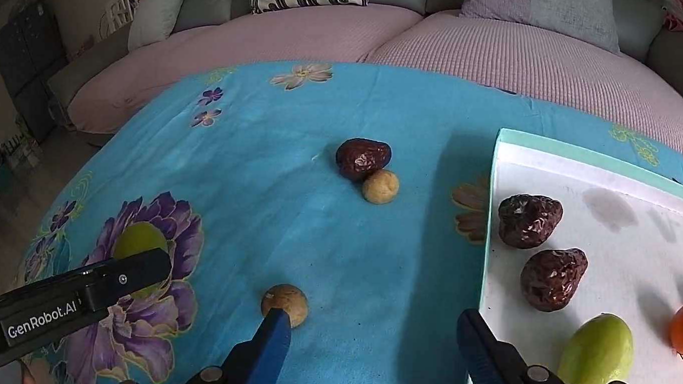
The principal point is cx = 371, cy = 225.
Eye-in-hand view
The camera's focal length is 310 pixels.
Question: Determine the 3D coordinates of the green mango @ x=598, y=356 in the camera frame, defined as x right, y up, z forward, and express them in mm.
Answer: (103, -55, 102)

